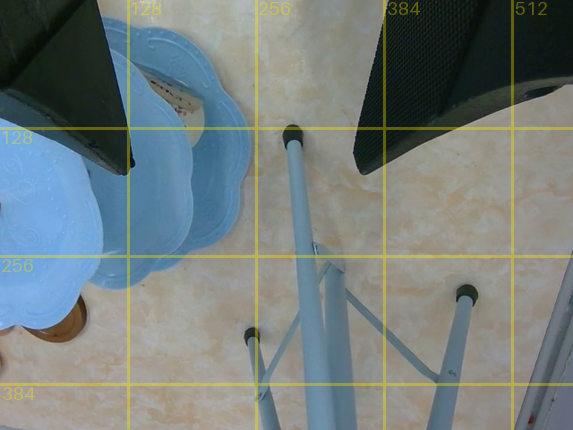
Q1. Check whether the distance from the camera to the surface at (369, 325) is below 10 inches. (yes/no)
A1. no

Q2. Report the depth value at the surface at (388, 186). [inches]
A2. 15.6 inches

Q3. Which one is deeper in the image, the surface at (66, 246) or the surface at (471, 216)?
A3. the surface at (471, 216)

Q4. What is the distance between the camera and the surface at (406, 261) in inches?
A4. 16.7 inches

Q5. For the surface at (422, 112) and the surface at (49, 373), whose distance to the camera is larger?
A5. the surface at (49, 373)

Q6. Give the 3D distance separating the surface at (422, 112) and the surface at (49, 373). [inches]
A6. 25.2 inches

